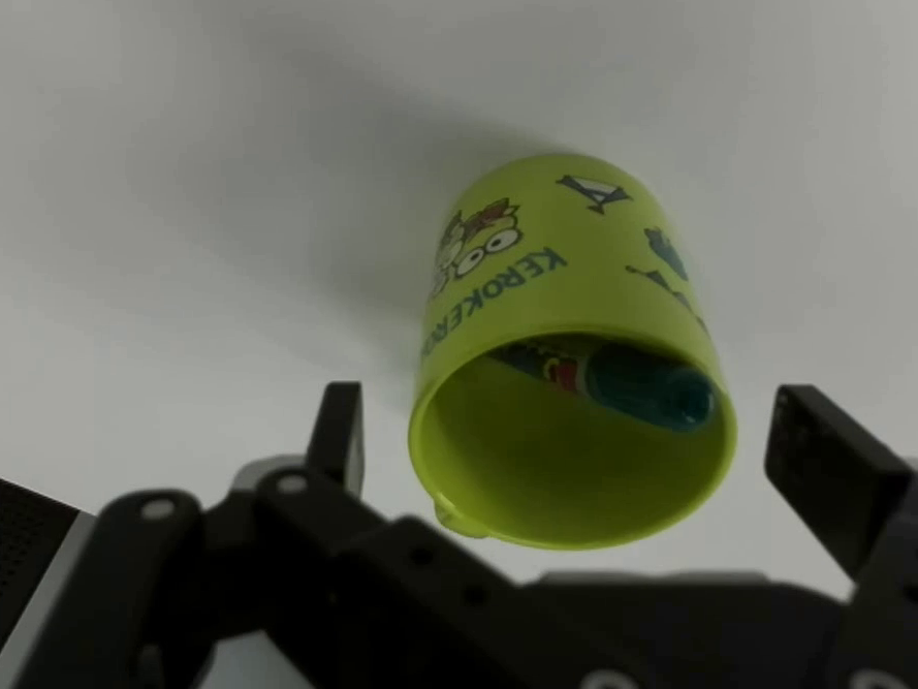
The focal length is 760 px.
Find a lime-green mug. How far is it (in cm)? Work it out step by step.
Position in the image: (555, 475)
Opposite edges: (556, 547), (610, 166)
Size in the image = sqrt((610 - 556)^2 + (547 - 166)^2) = 385 px
Actual size: about 11.8 cm
Distance = focal length * actual size / size in the image = 760 * 11.8 / 385 = 23.3 cm
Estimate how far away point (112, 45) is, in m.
0.239
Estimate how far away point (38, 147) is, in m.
0.263
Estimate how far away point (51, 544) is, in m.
0.667
